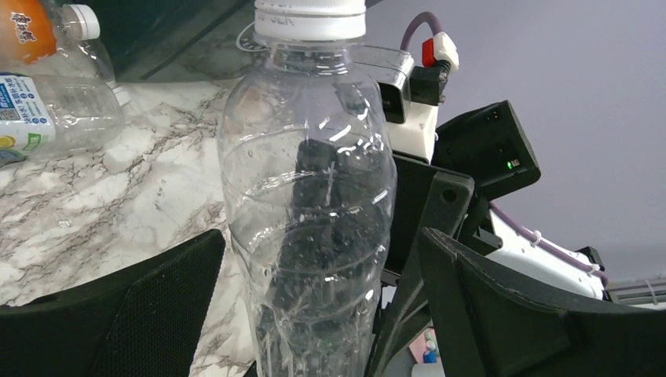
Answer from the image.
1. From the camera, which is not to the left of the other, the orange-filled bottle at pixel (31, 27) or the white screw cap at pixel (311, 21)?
the white screw cap
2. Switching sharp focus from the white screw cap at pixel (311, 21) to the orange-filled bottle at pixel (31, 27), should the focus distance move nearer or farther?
farther
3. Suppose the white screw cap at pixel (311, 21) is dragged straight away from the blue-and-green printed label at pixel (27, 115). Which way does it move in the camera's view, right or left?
right
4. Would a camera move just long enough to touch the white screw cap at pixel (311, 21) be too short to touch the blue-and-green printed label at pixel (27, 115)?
yes
